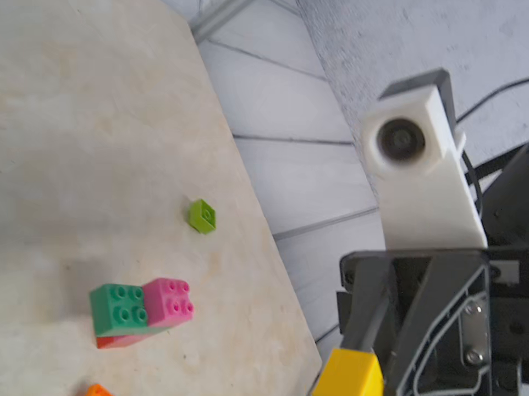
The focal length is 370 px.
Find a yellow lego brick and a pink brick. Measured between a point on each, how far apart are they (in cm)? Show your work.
Yellow lego brick: at (350, 389), depth ≈ 12.1 cm
Pink brick: at (166, 293), depth ≈ 28.7 cm
Difference across the image ≈ 10.5 cm
Depth difference = 28.7 − 12.1 = 16.6 cm
Straight-line distance = √(difference across the image² + depth difference²) = √(10.5² + 16.6²) = 19.6 cm
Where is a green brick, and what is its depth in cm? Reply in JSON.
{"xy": [119, 311], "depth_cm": 26.8}
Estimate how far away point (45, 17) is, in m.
0.398
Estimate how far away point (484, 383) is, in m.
0.166
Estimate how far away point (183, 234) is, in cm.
48.2
